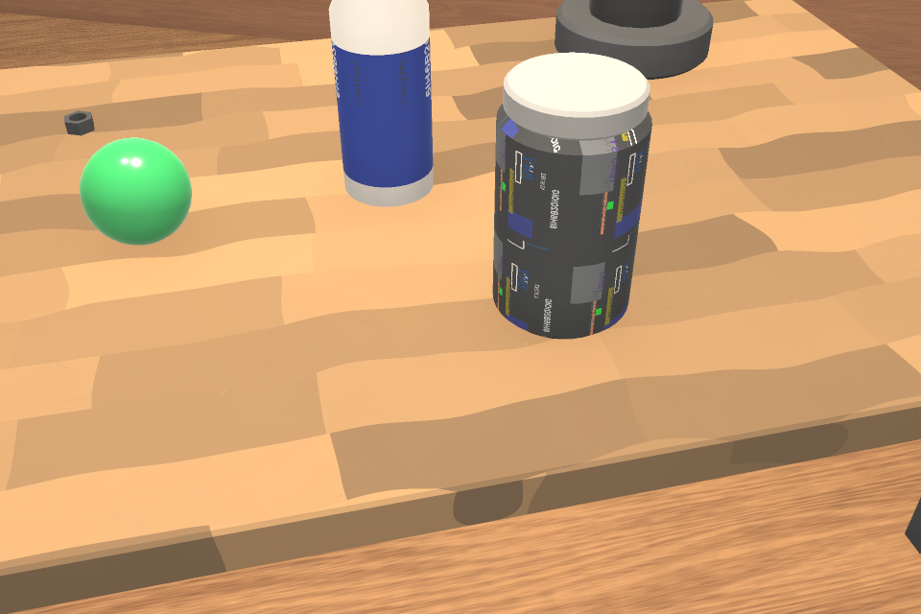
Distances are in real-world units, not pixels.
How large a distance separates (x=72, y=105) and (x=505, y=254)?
0.437m

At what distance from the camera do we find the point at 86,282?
1.864 feet

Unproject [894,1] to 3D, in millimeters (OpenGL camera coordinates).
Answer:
(1216, 856, -2657)

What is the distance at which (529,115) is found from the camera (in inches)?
17.65

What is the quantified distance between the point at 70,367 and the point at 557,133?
0.937ft

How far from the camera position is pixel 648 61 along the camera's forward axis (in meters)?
0.774

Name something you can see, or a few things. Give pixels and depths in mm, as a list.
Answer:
- jar [569, 192]: 460 mm

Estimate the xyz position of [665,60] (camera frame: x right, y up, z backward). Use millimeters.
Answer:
(167, 201, -776)

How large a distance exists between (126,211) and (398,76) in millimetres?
181

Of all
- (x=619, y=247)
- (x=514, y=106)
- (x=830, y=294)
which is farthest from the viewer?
(x=830, y=294)

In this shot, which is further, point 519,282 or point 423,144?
point 423,144

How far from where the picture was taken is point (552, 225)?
0.474 metres

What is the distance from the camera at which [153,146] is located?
57.2 centimetres

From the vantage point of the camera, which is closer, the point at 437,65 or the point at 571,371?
the point at 571,371

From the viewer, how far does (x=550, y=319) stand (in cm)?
51.0

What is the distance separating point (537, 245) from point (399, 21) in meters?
0.173

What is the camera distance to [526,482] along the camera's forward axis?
44.8cm

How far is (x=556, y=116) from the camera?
0.440m
